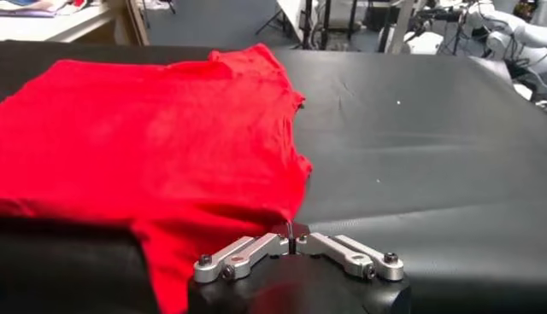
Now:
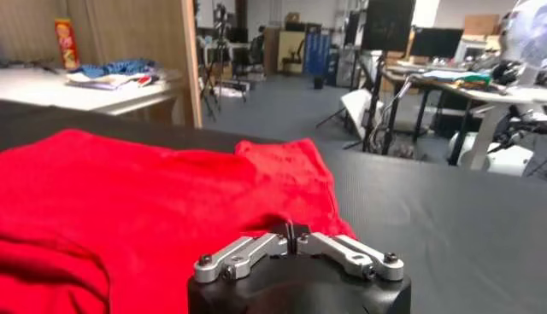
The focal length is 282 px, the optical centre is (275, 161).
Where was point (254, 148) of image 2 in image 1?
[222, 56]
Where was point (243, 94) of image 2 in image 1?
[170, 5]
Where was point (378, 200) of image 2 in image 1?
[312, 79]
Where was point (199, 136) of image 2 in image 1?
[168, 52]
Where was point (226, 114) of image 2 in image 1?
[158, 30]
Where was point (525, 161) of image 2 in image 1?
[436, 46]
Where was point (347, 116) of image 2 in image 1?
[284, 19]
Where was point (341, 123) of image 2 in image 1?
[279, 27]
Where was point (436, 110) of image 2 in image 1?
[367, 4]
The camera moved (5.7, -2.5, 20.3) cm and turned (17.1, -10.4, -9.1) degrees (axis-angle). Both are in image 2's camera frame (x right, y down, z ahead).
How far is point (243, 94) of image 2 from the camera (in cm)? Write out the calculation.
Same point in image 1: (170, 5)
Lens distortion: small
Without the rotation = (170, 5) rotated by (-17.1, 10.4, 9.1) degrees = (249, 97)
Shift in x = 249 - 243 = 6 px, too small to triangulate
Depth ~ 449.0 cm
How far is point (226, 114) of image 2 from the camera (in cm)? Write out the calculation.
Same point in image 1: (158, 30)
Lens distortion: small
Without the rotation = (158, 30) rotated by (-17.1, 10.4, 9.1) degrees = (235, 115)
Shift in x = 235 - 226 = 9 px, too small to triangulate
Depth ~ 361.9 cm
